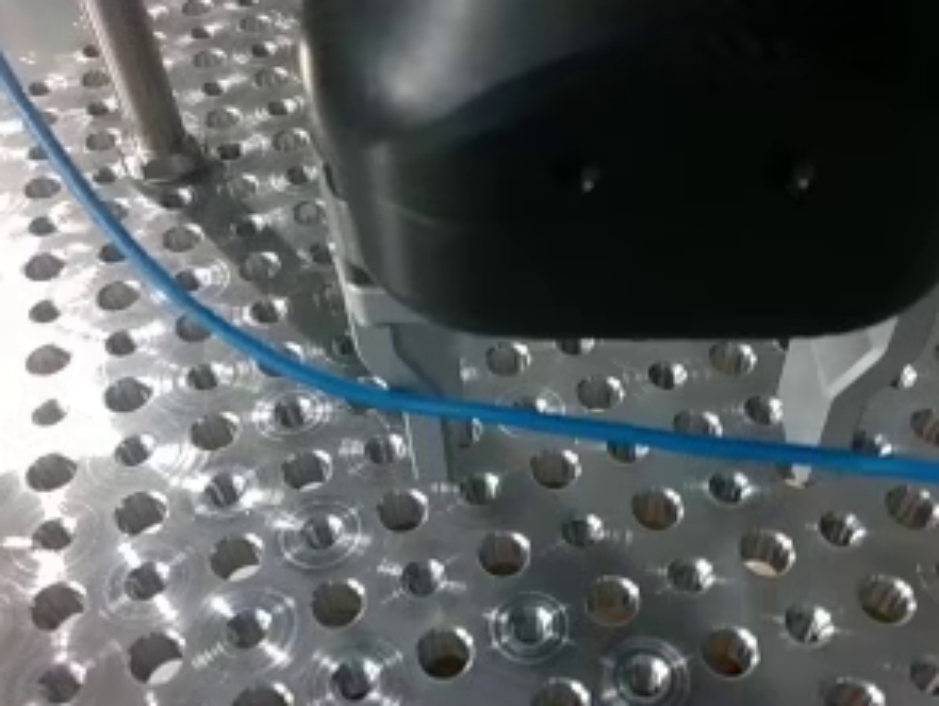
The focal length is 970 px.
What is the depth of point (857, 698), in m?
0.152
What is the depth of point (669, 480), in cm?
17.4
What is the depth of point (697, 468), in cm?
17.6
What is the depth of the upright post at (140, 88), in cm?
20.9
